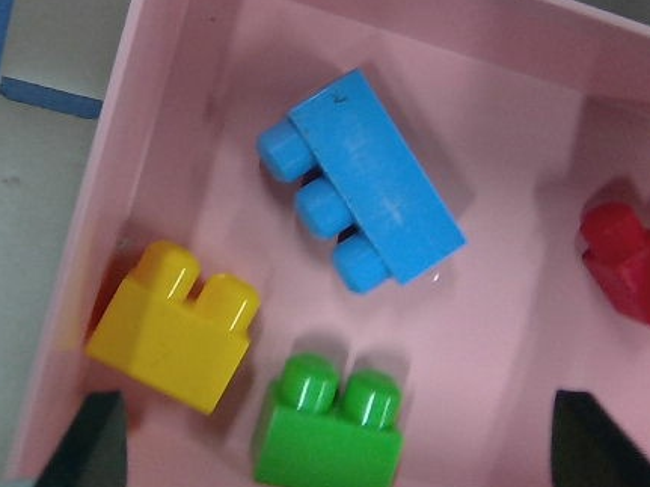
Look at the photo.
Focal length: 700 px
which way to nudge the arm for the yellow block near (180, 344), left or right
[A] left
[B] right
A
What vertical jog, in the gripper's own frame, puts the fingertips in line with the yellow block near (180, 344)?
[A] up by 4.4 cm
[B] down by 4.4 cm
B
